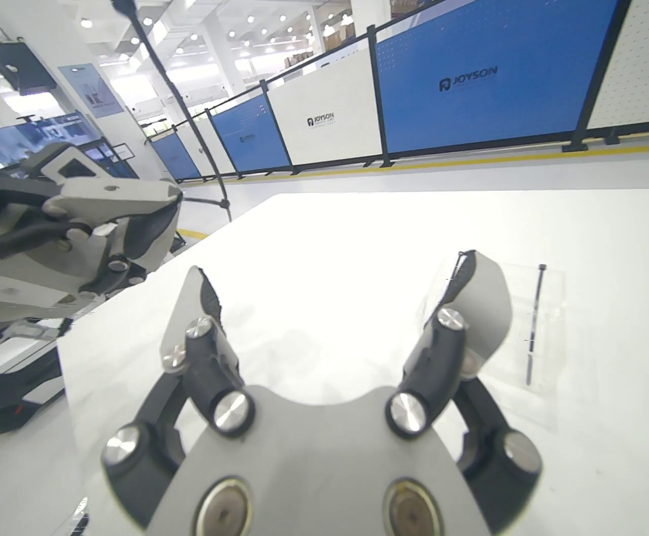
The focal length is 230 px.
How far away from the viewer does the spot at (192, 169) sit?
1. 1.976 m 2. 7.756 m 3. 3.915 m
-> 3.
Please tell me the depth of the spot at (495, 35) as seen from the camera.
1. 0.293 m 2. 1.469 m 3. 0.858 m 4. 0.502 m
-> 2.
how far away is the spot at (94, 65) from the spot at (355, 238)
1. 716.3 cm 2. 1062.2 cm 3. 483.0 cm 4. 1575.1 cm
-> 3.
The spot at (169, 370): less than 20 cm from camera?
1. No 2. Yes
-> 2.
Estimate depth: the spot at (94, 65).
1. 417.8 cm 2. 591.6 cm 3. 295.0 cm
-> 3.
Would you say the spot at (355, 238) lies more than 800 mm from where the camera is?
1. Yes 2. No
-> 2.
